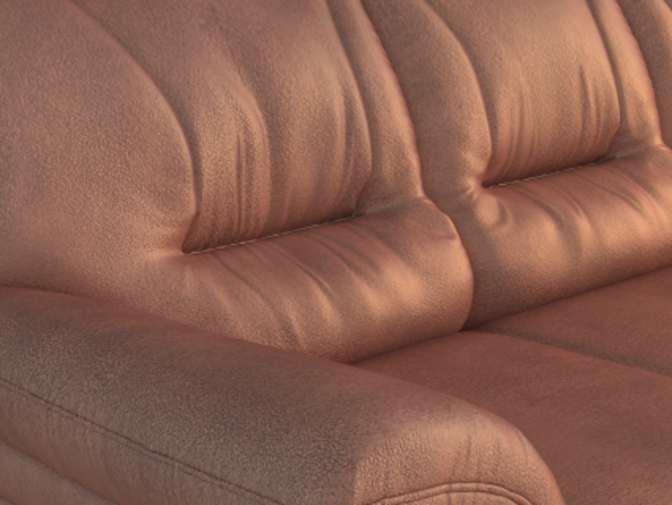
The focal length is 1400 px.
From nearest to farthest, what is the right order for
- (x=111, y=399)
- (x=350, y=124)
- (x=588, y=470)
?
(x=111, y=399), (x=588, y=470), (x=350, y=124)

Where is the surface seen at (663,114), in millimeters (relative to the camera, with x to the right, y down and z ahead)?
(551, -233, 2387)

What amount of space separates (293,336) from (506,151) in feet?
1.81

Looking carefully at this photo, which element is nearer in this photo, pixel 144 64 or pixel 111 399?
pixel 111 399

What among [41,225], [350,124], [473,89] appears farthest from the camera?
[473,89]

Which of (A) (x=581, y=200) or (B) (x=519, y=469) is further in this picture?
(A) (x=581, y=200)

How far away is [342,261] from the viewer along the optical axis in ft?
6.06

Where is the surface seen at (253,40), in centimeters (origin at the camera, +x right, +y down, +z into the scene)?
(-11, -28, 186)

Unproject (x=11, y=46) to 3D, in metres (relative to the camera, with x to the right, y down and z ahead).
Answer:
(-0.39, -0.25, 1.65)

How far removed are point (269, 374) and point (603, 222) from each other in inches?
42.8

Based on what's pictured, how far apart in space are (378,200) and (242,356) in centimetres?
80

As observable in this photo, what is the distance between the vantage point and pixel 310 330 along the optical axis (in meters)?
1.76

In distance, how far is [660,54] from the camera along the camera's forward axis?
2.39 metres

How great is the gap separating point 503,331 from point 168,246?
20.4 inches

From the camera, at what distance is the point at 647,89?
2.33m

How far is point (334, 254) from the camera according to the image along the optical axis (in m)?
1.86

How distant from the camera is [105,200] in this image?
5.48 ft

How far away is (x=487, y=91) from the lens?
6.85ft

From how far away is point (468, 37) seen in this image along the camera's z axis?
82.7 inches

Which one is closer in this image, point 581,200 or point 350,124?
point 350,124

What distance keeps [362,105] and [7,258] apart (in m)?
0.57

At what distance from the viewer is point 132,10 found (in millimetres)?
1791

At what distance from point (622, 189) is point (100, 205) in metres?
0.91
